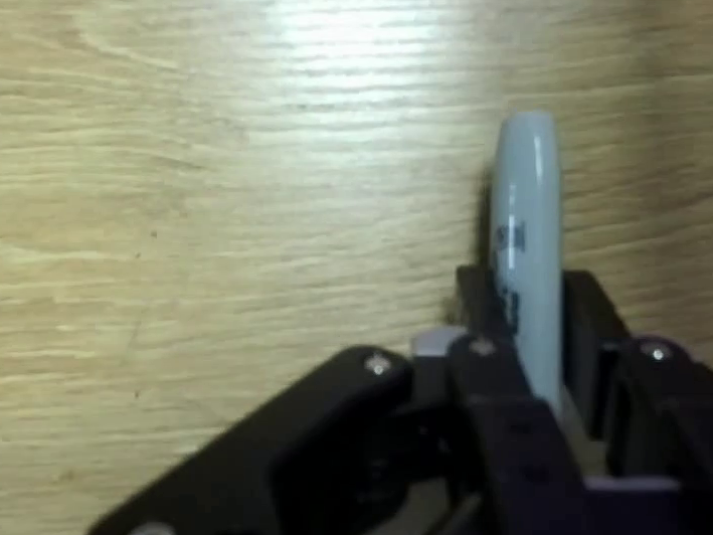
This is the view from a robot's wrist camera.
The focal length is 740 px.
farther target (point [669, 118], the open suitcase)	not in this picture
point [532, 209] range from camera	15.9 cm
